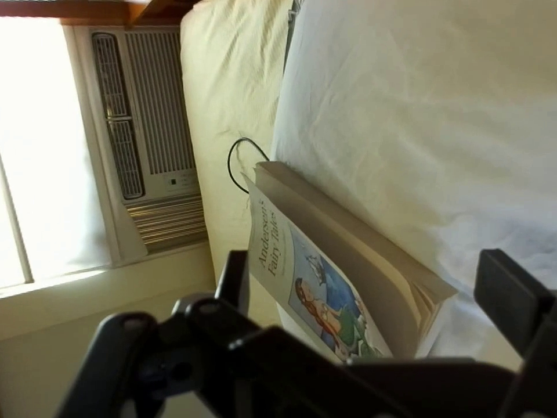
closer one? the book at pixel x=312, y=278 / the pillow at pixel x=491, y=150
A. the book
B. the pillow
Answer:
B
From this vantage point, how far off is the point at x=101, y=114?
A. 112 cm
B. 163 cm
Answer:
A
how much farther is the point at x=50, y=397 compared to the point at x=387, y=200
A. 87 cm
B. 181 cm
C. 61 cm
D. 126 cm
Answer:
A
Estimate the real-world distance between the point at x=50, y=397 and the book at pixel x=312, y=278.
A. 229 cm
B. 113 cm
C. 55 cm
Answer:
B
